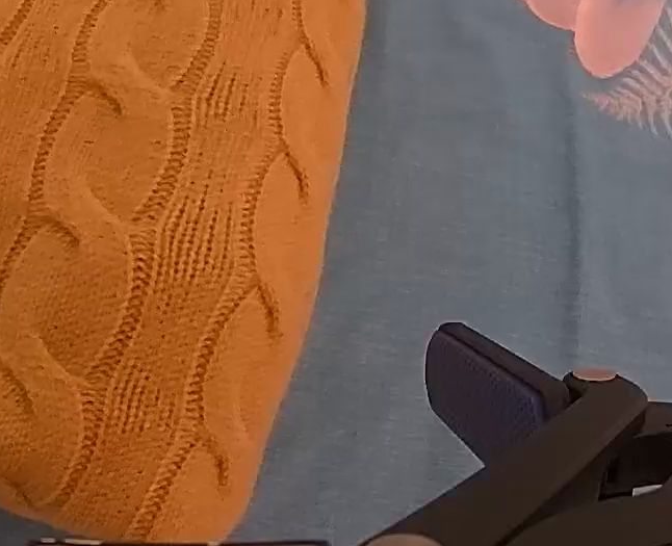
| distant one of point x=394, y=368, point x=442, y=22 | Point x=442, y=22 |
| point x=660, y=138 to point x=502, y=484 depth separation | 30 cm |
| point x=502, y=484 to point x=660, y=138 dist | 35 cm |
